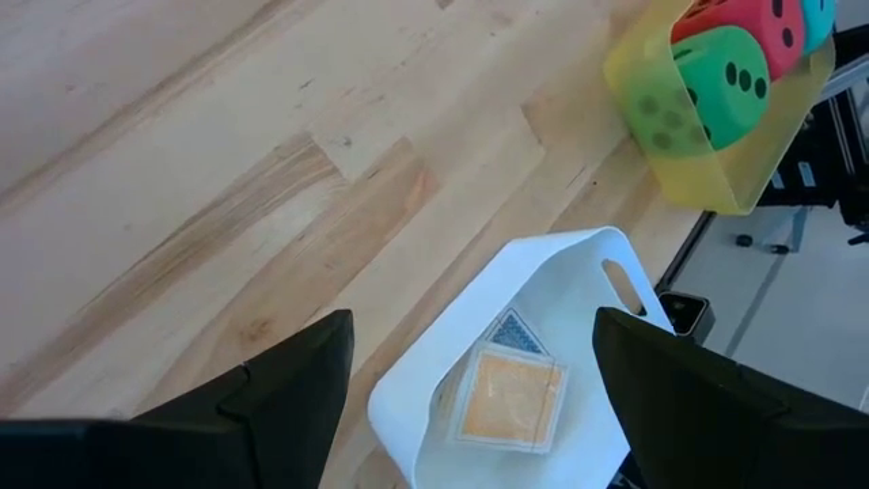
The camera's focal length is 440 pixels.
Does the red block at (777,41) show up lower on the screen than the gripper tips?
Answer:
no
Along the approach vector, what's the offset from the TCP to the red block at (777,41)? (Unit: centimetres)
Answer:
30.5
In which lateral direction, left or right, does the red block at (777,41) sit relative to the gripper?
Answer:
right
